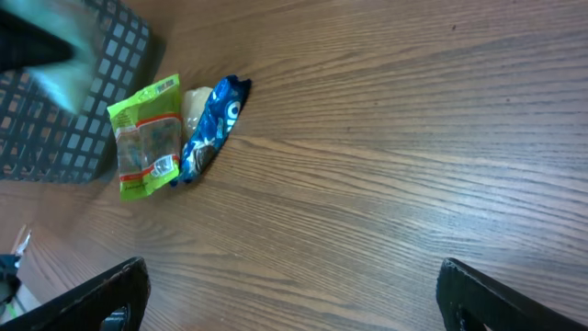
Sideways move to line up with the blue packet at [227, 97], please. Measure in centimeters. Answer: 9.4 centimeters to the left.
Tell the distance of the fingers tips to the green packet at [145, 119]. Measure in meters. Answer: 0.446 meters.
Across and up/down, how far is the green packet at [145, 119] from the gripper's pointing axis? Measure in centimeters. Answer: 23.0 centimeters to the left / 5.7 centimeters down.
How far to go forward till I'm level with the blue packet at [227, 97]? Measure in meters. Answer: 0.357 meters.
